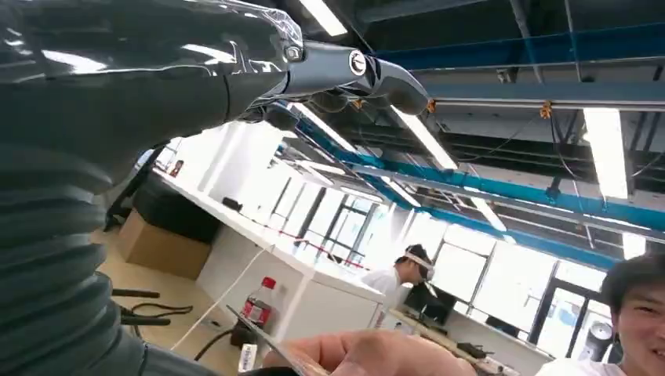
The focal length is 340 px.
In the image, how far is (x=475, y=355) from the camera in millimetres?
2197

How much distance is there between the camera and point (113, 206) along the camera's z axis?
1.079m
